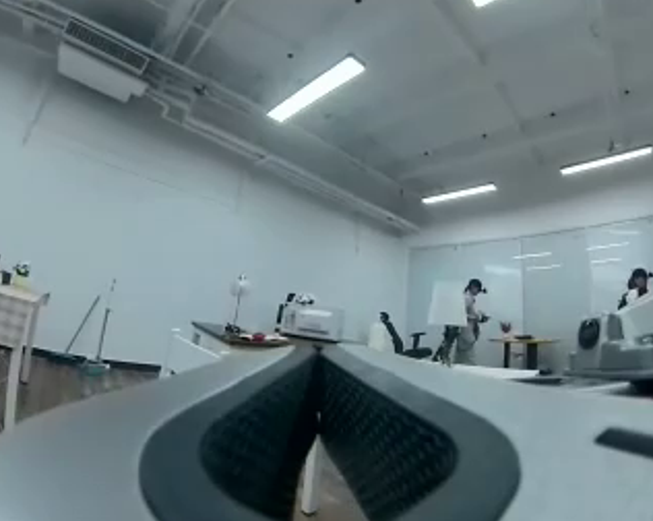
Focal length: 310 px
(1) From this vantage point, how far off is the surface at [486, 21]?
Solution: 2.37 metres
(2) From this vantage point, how far off is the surface at [242, 232]?
Solution: 4.15 metres
(3) From this vantage point, how far off is the surface at [215, 311]?
Solution: 3.86 metres
(4) From this vantage point, how far off is the surface at [534, 360]?
Solution: 4.11 metres
(5) From this vantage point, how far off is the surface at [389, 89]?
Solution: 3.61 metres
(6) From this vantage point, how far off is the surface at [459, 32]?
Solution: 2.52 metres
(7) Please tell me the depth of the surface at [164, 143] as seen from the camera.
Solution: 3.38 metres
(8) how far apart the surface at [389, 89] and the surface at [534, 360]
Solution: 4.33 metres
